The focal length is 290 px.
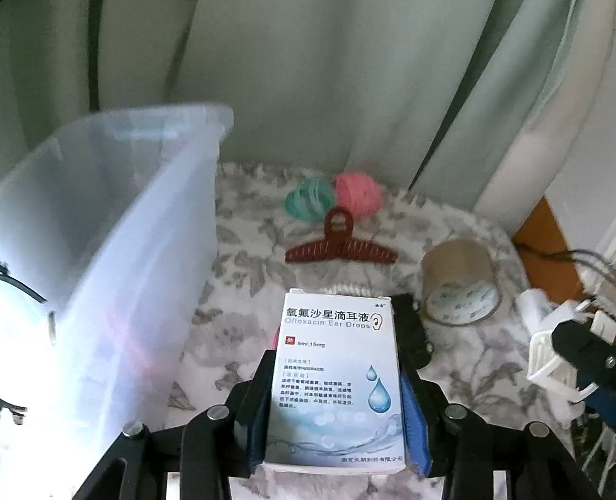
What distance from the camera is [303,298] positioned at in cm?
11.8

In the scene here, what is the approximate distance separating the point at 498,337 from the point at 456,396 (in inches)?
4.14

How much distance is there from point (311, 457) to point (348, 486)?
152 millimetres

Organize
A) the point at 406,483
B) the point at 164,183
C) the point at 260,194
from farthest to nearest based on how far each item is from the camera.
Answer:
the point at 260,194, the point at 406,483, the point at 164,183

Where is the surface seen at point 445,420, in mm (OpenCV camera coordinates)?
(38, 47, 65)

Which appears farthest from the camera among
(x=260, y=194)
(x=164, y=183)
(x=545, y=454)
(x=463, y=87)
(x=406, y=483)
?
(x=260, y=194)

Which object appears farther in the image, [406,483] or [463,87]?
[463,87]

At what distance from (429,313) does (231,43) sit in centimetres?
40.2

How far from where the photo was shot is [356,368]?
96mm

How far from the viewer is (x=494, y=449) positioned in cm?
5.3

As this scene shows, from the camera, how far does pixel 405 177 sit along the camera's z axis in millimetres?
421

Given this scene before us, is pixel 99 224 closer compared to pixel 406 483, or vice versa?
pixel 406 483

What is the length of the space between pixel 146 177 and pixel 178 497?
0.303 metres

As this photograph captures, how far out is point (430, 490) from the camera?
0.537ft

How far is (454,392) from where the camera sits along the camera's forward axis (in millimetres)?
230

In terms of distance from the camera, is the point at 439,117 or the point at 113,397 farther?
the point at 439,117

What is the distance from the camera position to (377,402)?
8.7 cm

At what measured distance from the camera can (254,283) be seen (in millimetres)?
300

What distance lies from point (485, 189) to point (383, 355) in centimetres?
45.4

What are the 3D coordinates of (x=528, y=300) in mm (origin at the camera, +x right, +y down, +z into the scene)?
(283, 57, 295)

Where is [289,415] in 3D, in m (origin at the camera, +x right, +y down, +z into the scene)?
(-0.007, 0.053, 0.084)

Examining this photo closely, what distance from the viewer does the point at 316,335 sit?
10.6 centimetres

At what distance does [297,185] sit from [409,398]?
0.381 metres
